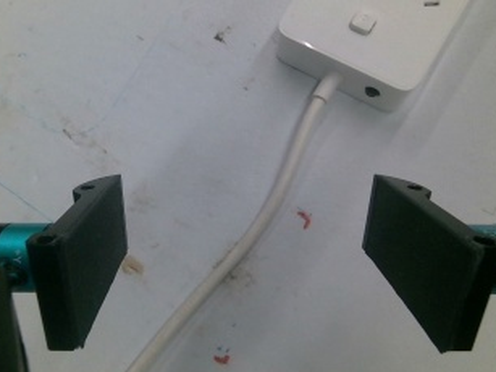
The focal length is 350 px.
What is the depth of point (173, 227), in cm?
22.6
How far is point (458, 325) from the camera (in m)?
0.07
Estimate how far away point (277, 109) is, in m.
0.23
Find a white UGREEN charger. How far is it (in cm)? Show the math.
Pixel: (370, 39)
Endpoints: (278, 55), (438, 55)
Size in the image = 438 - 278 = 160 px
Real size ≈ 8.9 cm
Distance from the camera = focal length · real size / size in the image = 350 · 8.9 / 160 = 19.5 cm
